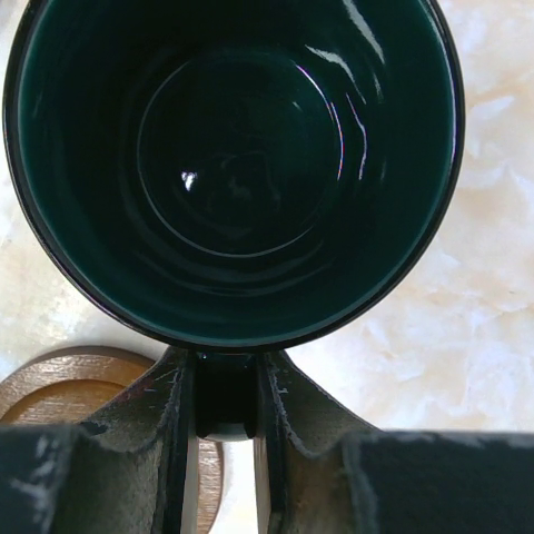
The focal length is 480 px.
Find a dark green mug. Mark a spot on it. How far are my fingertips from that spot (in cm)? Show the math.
Where the fingertips would meet: pixel (230, 336), depth ≈ 14.9 cm
Dark green mug: pixel (234, 130), depth ≈ 14.7 cm
Ahead = object depth - fingertip depth = 14.7 - 14.9 = -0.2 cm
Right of the fingertips ≈ 0.1 cm
Down from the fingertips ≈ -6.3 cm
Straight-line distance = sqrt(ahead^2 + right^2 + down^2) = sqrt((-0.2)^2 + 0.1^2 + (-6.3)^2) = 6.3 cm
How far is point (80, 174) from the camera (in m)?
0.117
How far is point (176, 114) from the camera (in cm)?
14.5
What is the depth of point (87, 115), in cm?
11.8
